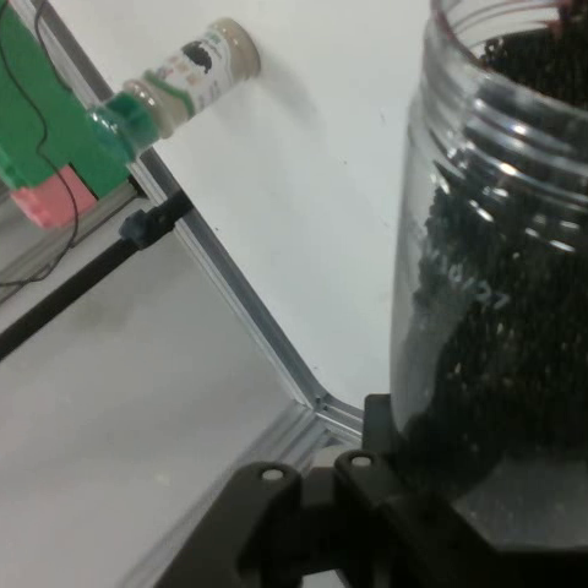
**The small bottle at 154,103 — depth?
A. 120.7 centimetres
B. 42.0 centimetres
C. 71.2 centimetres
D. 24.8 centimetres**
B.

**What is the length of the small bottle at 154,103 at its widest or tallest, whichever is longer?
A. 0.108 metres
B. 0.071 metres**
A.

